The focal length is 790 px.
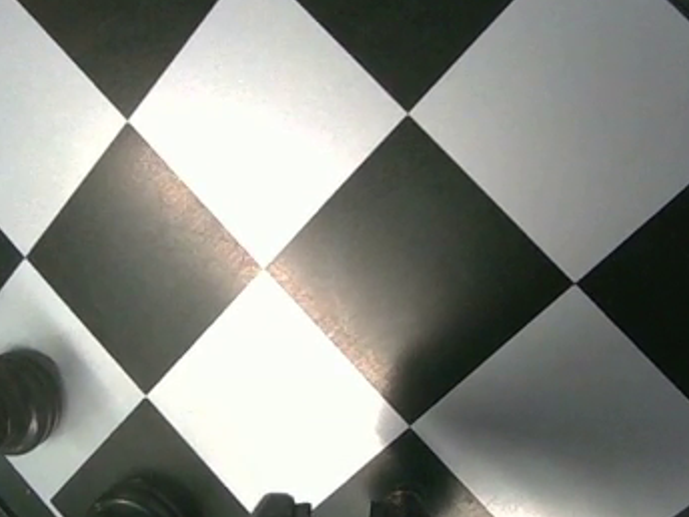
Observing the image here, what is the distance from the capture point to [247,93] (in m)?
0.114

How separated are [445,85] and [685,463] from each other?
5.9 centimetres

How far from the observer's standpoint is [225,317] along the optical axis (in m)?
0.122

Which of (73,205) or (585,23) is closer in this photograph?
(585,23)

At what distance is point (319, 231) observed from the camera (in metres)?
0.114

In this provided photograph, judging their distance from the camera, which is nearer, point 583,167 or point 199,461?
point 583,167

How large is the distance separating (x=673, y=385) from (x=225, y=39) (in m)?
0.078

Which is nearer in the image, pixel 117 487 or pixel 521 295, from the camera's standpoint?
pixel 521 295

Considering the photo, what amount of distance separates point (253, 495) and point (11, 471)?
0.050 meters

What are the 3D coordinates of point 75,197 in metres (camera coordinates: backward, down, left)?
(-0.127, -0.010, 0.044)

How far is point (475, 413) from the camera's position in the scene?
111 mm

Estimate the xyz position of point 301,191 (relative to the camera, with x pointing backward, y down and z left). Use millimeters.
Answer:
(-114, -10, 6)

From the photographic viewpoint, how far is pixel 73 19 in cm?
12.1

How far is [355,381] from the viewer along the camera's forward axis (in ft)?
0.381

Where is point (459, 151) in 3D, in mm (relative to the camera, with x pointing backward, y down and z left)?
(-105, -14, -15)

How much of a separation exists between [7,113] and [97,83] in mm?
19

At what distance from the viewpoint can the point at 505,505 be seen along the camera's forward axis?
11.2 cm

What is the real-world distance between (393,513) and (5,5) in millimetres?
100

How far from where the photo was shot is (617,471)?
0.346 feet

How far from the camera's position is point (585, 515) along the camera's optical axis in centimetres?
10.8
